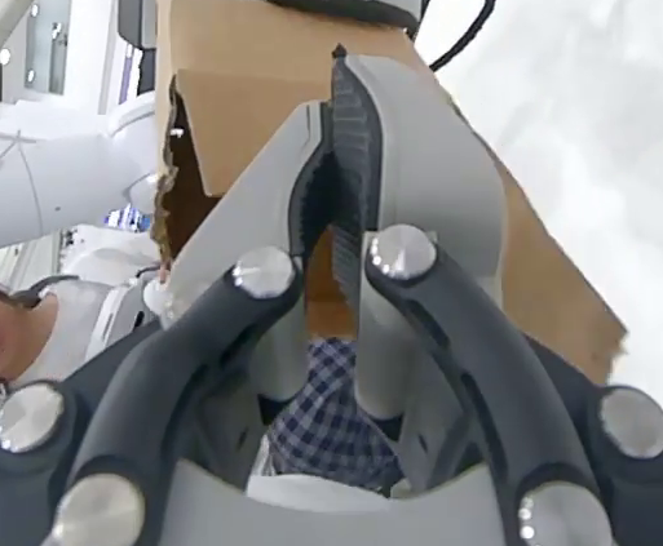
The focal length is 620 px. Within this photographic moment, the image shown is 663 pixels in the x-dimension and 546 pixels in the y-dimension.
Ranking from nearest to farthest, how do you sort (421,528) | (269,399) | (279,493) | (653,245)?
(421,528)
(269,399)
(653,245)
(279,493)

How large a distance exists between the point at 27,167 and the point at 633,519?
575mm

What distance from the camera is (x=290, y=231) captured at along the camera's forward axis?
0.319 ft

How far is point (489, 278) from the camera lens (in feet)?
0.319

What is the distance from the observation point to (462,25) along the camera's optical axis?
1.872 feet

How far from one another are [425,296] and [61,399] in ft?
0.153

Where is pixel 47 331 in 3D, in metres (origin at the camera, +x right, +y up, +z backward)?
(-0.393, -0.076, -0.911)

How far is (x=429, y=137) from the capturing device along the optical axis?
0.097 m

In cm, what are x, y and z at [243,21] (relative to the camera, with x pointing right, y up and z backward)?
(-2.9, 7.7, -18.1)

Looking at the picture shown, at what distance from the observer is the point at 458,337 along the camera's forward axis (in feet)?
0.262

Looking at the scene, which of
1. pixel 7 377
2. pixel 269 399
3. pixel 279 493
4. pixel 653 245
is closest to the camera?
pixel 269 399

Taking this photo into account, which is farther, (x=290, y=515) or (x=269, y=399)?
(x=269, y=399)

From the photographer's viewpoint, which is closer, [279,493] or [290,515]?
[290,515]

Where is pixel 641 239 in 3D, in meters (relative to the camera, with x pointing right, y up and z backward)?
(0.179, 0.018, -0.357)

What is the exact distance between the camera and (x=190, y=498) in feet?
0.232

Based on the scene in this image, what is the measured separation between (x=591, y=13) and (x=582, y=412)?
1.286 ft

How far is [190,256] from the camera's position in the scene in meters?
0.094

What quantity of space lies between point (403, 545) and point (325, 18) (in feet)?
0.581

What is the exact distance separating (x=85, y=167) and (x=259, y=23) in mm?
426

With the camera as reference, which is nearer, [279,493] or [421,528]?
[421,528]

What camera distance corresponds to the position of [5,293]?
0.892m

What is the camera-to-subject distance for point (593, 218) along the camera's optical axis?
1.306 ft

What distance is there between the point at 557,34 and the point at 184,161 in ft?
1.161
